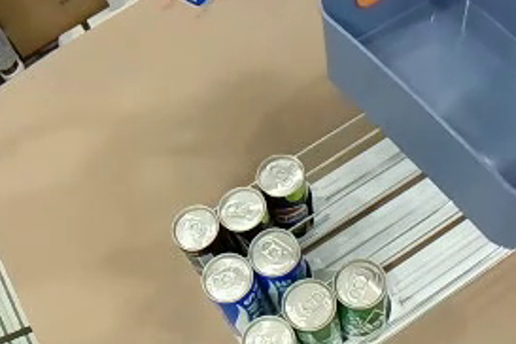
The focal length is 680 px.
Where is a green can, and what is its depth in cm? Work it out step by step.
Pixel: (361, 284)
Endpoints: (338, 302), (387, 295)
Span in pixels = sqrt((387 - 338)**2 + (302 - 295)**2) = 49 px
Real span ~ 4.7 cm
Distance = focal length * real span / span in pixels = 680 * 4.7 / 49 = 65.2 cm
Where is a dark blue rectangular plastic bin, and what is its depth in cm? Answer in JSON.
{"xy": [499, 86], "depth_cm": 61.4}
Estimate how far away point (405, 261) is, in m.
0.793
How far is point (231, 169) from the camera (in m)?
0.880
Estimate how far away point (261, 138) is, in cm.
89.4
